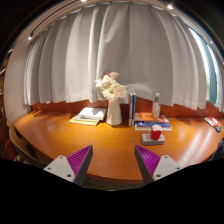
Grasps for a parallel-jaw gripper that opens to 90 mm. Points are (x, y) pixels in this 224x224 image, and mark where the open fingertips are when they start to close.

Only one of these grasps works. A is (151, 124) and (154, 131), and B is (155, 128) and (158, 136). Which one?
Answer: B

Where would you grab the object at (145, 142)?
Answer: [[150, 129], [164, 133]]

